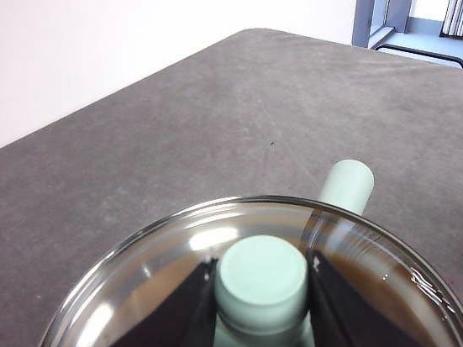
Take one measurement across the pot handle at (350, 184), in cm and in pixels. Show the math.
Actual span ≈ 3.1 cm
Edges: (327, 176), (371, 193)
Span in the image = √((371 - 327)² + (193 - 176)²) = 47 px
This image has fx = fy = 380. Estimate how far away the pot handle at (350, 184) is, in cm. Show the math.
Depth = focal length · actual span / span in the image = 380 · 3.1 / 47 = 25.1 cm
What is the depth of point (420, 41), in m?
2.860
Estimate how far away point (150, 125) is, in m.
0.525
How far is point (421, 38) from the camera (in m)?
2.921
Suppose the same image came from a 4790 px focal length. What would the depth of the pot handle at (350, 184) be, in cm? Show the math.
Depth = focal length · actual span / span in the image = 4790 · 3.1 / 47 = 315.9 cm
